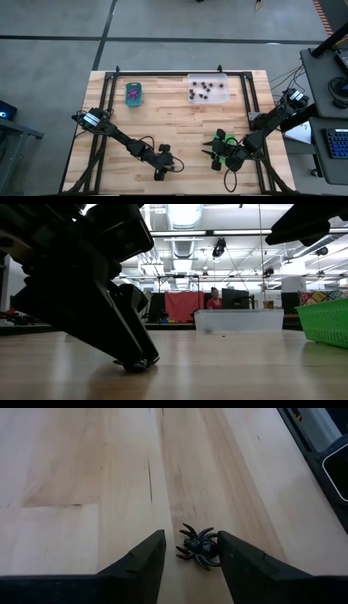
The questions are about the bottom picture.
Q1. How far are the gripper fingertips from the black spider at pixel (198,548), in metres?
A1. 0.007

